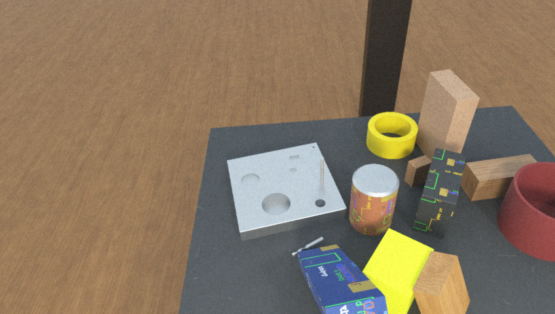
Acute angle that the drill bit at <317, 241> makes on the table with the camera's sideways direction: 30 deg
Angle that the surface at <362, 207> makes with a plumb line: 0 deg
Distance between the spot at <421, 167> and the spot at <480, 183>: 3.9 in
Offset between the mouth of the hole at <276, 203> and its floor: 0.8 in
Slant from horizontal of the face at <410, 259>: 0 deg
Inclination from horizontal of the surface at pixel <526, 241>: 88 deg
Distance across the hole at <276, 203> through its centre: 2.1 in
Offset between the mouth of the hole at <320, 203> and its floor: 0.7 in
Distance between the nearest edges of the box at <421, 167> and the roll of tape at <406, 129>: 2.2 in
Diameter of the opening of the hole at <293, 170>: 0.5 in
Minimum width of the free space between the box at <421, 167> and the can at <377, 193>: 3.2 in
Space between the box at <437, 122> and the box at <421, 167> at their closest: 1.3 in
